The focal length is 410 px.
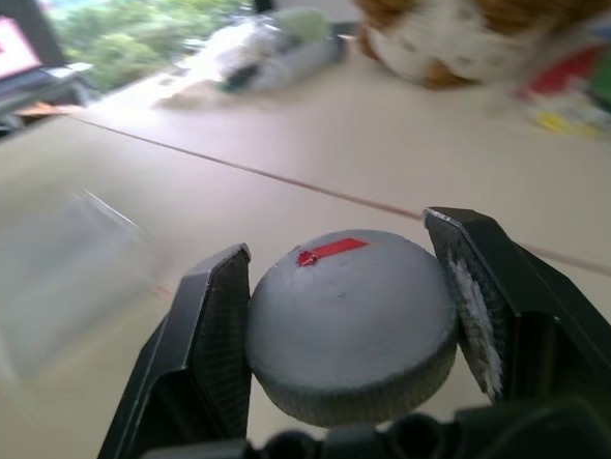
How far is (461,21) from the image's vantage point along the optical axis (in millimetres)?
305

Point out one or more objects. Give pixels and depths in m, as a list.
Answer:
- lid (351, 324): 0.078 m

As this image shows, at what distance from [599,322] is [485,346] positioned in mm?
17

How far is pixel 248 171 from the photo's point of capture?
0.337 m

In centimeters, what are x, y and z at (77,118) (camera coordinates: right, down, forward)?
(-36.2, -17.6, 63.2)

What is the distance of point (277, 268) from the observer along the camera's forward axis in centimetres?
9.7

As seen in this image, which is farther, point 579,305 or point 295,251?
point 295,251

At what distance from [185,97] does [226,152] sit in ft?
0.708

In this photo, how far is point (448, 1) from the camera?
30.1 centimetres

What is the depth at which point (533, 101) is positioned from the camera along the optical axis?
0.291m

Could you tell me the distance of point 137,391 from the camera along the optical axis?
0.061m

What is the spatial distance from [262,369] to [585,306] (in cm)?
5.6

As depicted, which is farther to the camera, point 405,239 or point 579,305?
point 405,239

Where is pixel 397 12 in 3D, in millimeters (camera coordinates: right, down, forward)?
(76, -180, 333)

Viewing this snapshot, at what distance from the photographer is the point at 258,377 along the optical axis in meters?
0.080

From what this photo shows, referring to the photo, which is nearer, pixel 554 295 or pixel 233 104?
pixel 554 295

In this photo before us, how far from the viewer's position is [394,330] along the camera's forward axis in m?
0.076
